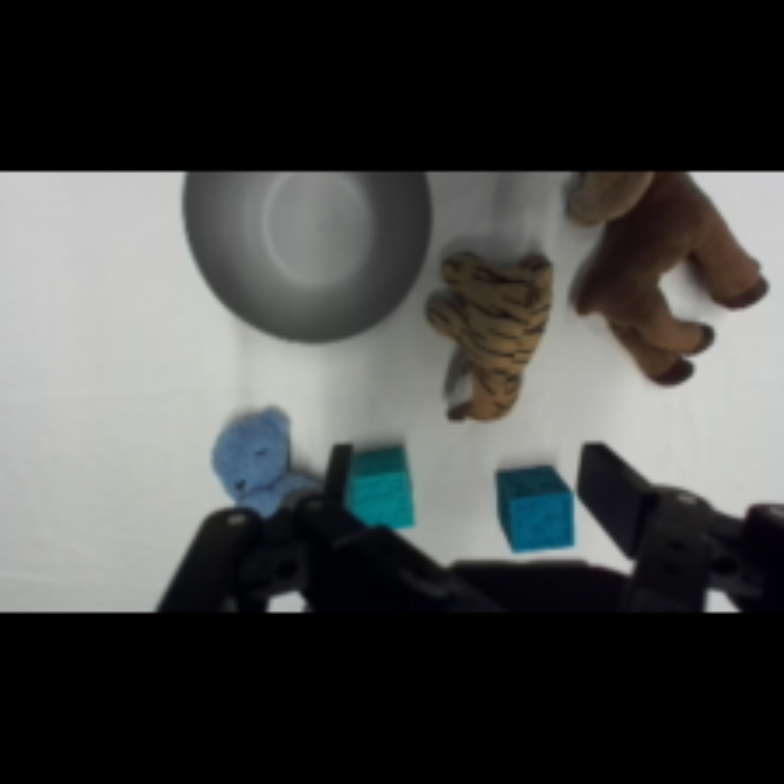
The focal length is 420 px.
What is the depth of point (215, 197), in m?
0.31
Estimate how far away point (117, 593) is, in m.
0.47
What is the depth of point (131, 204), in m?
0.35
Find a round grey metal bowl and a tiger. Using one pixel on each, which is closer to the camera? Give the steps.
Round grey metal bowl: at (306, 257), depth ≈ 36.1 cm
Tiger: at (498, 316), depth ≈ 31.3 cm
Compare the depths: 31.3 < 36.1
Closer to the camera: tiger
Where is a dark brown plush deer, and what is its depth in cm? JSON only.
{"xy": [656, 222], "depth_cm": 30.8}
